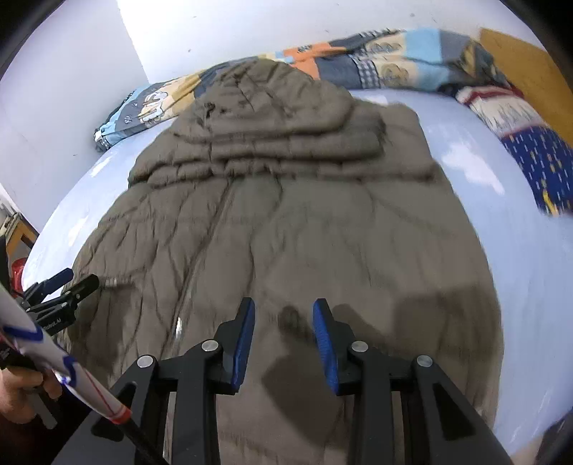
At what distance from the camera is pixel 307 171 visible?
0.233 metres

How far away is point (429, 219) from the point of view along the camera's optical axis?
0.169 m

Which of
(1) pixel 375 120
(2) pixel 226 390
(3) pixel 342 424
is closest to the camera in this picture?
(2) pixel 226 390

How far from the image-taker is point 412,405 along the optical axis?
0.048 metres

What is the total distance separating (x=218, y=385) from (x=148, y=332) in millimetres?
143

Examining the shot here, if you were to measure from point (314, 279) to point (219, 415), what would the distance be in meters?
0.124

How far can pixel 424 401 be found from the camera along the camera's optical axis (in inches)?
1.68

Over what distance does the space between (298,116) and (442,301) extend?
24.7 centimetres

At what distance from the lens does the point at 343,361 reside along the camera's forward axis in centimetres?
6.8

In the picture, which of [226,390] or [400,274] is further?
[400,274]

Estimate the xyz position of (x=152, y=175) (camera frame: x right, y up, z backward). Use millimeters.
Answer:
(-202, 111, -284)

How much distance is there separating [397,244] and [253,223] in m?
0.131

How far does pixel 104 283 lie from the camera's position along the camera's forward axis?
0.202m

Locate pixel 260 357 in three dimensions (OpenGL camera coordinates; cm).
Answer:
(-1.5, -7.5, -13.6)

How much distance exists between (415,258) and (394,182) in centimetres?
9.7

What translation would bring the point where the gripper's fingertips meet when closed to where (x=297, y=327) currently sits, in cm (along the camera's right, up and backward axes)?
(0.9, -1.9, -1.4)

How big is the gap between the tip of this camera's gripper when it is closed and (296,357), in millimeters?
38

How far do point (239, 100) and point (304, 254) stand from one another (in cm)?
23.4

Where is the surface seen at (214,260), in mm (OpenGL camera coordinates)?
(-61, -12, -190)

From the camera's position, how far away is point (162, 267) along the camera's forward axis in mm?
195

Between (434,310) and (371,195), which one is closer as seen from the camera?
(434,310)

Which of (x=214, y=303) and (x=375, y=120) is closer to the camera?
(x=214, y=303)

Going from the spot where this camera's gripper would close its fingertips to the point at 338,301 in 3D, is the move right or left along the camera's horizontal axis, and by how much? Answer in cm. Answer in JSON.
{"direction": "right", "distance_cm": 3.8}

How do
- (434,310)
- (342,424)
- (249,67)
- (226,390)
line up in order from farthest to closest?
(249,67) > (434,310) > (342,424) > (226,390)

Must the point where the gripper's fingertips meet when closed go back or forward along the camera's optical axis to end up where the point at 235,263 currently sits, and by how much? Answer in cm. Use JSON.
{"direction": "forward", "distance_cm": 5.5}

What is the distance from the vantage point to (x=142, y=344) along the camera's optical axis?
0.154 m

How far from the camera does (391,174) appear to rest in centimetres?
21.1
